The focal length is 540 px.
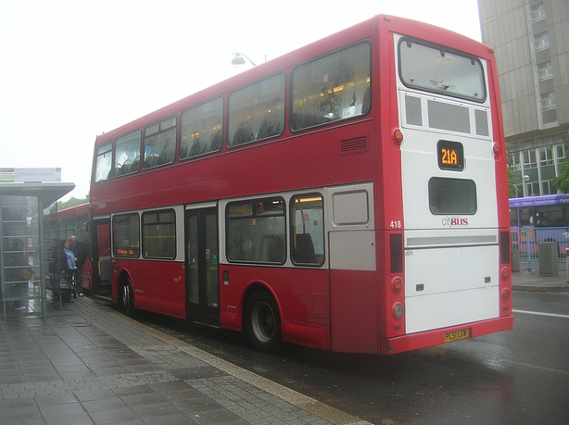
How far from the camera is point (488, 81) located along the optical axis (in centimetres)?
785

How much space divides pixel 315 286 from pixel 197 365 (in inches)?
74.3

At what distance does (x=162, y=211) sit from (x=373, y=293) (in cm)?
599

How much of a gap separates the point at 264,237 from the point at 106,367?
114 inches

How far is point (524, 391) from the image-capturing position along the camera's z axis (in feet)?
20.3

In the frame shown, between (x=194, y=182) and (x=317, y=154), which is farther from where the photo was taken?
(x=194, y=182)

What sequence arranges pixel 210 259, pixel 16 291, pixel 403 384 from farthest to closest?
pixel 16 291
pixel 210 259
pixel 403 384

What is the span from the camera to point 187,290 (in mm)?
10458

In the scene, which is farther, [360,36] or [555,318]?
[555,318]

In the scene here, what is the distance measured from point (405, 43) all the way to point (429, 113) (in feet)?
3.05

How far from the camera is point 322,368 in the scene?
7.63 metres

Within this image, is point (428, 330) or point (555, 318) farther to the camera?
point (555, 318)

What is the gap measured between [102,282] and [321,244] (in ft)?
29.4

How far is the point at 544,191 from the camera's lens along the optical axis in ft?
164

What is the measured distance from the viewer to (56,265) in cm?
1419

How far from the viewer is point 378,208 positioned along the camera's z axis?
21.0 ft

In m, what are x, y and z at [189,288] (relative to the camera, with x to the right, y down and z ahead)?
(-1.82, 1.45, 10.42)

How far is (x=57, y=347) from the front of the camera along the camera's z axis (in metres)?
8.41

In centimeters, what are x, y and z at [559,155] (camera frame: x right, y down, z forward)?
(2378, -497, 4734)

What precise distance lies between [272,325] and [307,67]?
12.9 ft

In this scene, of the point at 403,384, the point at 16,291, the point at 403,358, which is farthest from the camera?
the point at 16,291

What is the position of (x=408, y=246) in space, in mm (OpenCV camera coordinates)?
(1483, 411, 6550)

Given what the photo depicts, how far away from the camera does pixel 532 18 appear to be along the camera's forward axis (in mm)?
47723
